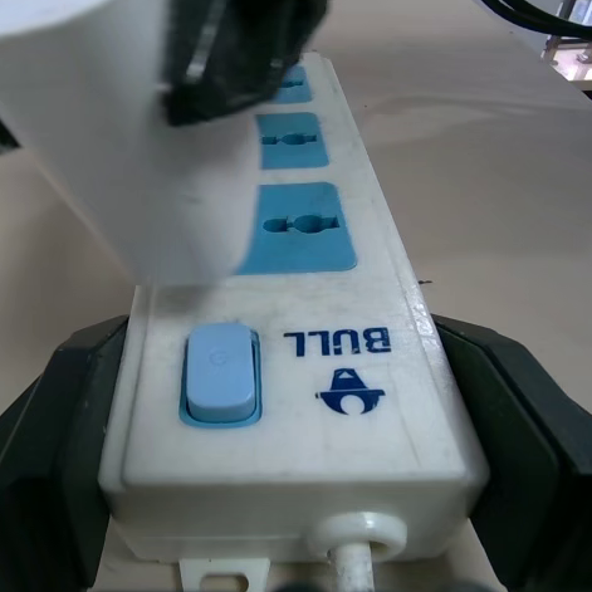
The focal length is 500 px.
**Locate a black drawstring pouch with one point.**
no black drawstring pouch in view

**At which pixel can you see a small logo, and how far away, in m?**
(350,390), 0.077 m

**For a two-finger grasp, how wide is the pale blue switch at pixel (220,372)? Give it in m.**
0.012 m

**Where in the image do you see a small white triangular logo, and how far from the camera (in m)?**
no small white triangular logo in view

